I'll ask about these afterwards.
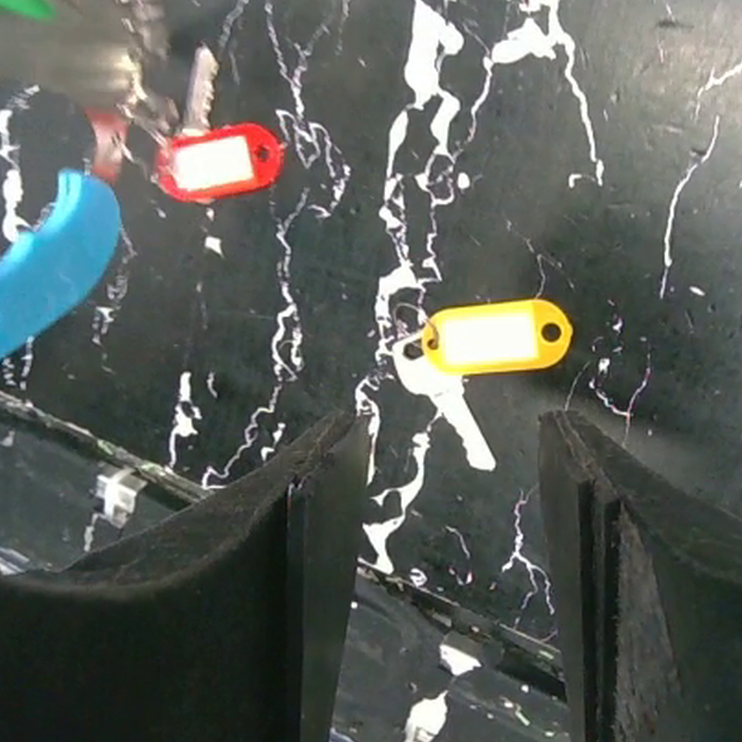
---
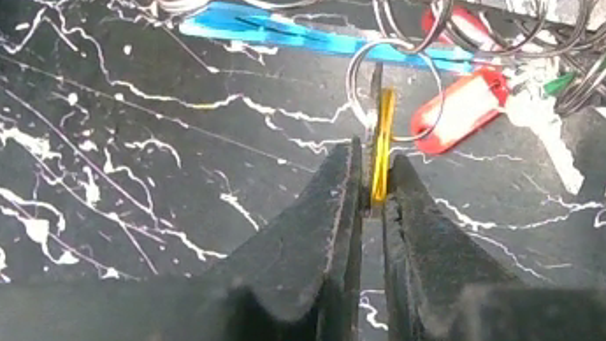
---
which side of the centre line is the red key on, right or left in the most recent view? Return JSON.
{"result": "right"}

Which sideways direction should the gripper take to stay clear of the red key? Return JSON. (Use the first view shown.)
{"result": "right"}

